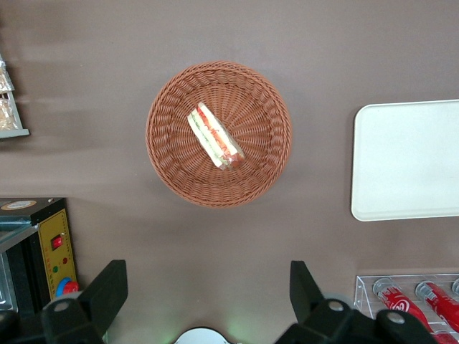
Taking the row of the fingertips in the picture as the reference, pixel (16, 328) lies below it.
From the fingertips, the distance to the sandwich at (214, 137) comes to 0.373 metres.
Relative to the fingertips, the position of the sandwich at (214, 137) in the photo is higher.
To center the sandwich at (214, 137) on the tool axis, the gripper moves 0.017 metres left and 0.062 metres up.
